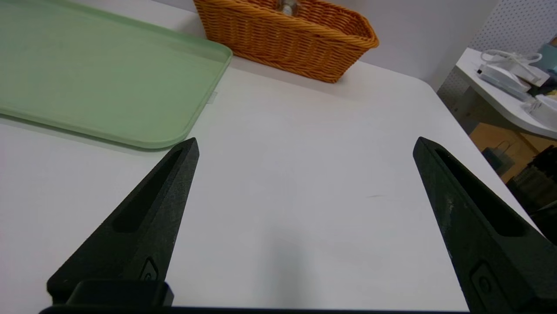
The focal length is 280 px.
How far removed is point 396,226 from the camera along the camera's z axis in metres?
0.26

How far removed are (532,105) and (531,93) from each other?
16.4 cm

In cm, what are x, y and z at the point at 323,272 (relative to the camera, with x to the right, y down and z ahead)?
(3.2, 8.4, 21.0)

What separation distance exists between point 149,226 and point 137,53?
0.38 m

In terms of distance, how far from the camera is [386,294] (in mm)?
209

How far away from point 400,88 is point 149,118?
0.46 m

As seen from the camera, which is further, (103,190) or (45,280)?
(103,190)

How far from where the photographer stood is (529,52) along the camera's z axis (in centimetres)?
115.0

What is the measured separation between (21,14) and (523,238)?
0.56 meters

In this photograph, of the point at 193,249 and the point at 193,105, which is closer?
the point at 193,249

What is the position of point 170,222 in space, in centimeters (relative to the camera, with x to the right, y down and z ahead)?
(-3.5, 2.0, 8.9)

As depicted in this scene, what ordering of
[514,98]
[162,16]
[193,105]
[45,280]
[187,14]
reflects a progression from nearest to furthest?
[45,280] → [193,105] → [162,16] → [187,14] → [514,98]

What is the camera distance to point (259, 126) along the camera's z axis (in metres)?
0.33

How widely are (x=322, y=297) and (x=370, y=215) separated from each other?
10.0 cm

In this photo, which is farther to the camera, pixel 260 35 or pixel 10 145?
pixel 260 35

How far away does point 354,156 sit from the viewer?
0.33m

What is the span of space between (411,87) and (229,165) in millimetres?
461

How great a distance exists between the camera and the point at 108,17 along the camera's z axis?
0.43 metres

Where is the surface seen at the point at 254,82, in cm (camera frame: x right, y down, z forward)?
(-3.8, -11.2, 41.1)

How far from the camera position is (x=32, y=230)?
18.0cm

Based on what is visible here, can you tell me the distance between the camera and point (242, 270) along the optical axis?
19.6 centimetres

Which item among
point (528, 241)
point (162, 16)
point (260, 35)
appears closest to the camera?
point (528, 241)

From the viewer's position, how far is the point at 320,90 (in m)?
0.45
